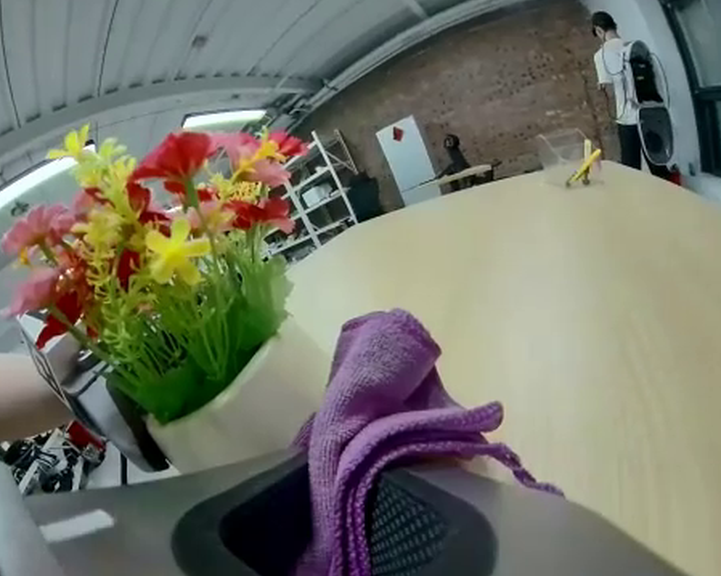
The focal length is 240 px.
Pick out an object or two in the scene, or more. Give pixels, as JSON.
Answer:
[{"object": "cloth", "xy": [368, 421]}]

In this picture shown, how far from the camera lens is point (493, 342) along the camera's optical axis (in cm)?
17.6

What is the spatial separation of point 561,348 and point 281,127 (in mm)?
5314

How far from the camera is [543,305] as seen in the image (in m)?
0.185

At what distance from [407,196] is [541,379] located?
3.620 m

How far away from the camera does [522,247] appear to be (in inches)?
11.42

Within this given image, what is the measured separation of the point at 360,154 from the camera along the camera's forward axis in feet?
13.414

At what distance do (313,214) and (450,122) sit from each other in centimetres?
287.8

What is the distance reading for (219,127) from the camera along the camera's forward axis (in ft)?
11.134

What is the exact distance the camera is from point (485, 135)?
9.947ft

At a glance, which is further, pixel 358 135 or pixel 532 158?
pixel 358 135

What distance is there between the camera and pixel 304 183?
13.683 feet

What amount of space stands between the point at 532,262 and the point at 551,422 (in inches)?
8.00

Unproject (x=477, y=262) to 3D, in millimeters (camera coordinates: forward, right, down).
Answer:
(308, 153, -37)

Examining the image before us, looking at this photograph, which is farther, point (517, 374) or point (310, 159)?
point (310, 159)

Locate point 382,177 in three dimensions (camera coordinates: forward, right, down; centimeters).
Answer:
(408.9, 39.5, -189.8)

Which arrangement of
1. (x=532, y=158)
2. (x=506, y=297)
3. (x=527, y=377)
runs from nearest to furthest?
(x=527, y=377) < (x=506, y=297) < (x=532, y=158)

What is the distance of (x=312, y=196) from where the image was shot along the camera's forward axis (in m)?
4.289
